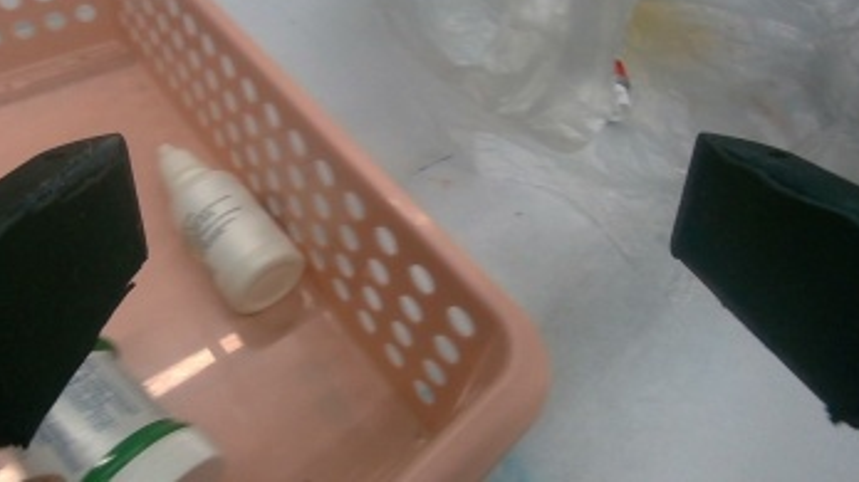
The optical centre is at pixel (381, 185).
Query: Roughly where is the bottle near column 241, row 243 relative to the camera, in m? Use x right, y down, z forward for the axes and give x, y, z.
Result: (-0.049, 0.020, 0.186)
